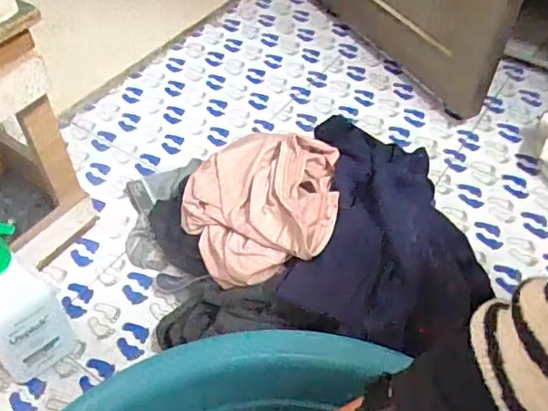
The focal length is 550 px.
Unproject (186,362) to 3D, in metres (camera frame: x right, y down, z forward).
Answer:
(-0.075, 0.133, 0.463)

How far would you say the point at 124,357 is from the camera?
2.150ft

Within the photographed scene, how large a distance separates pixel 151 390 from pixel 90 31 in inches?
48.30

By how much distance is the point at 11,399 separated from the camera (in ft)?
2.022

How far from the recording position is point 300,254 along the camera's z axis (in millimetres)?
572

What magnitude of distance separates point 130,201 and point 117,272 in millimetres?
123

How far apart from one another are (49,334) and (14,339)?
4.4cm

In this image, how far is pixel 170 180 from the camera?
0.807 metres

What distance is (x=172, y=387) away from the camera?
0.459 metres

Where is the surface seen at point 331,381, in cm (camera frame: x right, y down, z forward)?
(5.0, 15.4, 48.2)

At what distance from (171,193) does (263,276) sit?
249mm

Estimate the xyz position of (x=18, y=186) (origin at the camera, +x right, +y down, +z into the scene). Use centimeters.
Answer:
(-37.4, -2.7, 79.6)

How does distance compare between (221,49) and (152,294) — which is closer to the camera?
(152,294)

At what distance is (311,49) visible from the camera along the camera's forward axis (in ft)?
3.639

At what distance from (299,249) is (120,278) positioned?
0.927ft

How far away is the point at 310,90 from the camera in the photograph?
1.023 meters

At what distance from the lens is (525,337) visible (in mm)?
302

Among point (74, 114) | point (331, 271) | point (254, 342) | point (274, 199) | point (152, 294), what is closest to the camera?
point (254, 342)

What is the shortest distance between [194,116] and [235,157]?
0.287 m

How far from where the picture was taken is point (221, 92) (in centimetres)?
100.5

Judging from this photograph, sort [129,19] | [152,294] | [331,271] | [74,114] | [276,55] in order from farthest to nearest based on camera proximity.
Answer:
[129,19] → [276,55] → [74,114] → [152,294] → [331,271]

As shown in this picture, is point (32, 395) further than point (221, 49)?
No

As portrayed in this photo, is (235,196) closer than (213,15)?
Yes
